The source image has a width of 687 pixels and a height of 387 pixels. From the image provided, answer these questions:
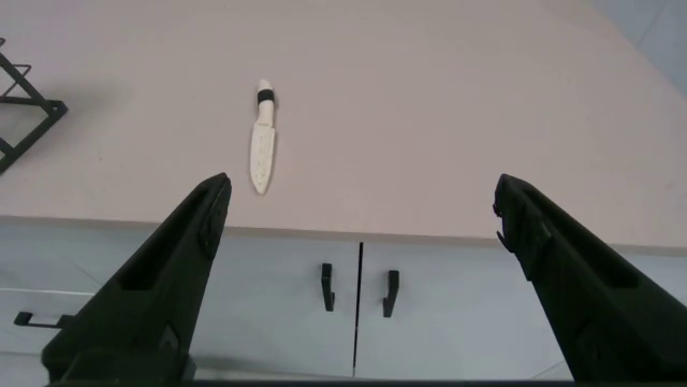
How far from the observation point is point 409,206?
359 millimetres

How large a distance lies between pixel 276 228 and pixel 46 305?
0.529 m

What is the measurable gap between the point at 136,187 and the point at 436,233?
32.1 cm

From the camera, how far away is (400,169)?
0.389 meters

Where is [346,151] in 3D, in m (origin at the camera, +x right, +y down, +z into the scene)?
(0.004, -0.048, 0.407)

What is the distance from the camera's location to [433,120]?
43.5cm

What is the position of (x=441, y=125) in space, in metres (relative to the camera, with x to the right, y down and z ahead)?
(0.121, -0.082, 0.429)

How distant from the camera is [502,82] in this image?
48.0cm

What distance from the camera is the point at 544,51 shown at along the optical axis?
0.526m

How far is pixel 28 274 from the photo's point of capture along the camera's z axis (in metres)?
0.492

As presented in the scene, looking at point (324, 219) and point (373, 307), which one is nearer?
point (324, 219)

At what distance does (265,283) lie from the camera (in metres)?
0.467

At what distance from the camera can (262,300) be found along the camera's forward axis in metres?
0.511

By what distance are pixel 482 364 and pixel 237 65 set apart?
0.678 m

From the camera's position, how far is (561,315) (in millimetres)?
88

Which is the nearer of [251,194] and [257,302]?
[251,194]

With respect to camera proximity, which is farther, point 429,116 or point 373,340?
point 373,340

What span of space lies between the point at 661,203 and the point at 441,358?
44.4 cm

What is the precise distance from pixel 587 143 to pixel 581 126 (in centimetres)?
3.0

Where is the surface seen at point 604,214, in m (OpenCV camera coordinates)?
(0.258, 0.022, 0.343)

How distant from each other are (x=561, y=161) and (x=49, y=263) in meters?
0.647
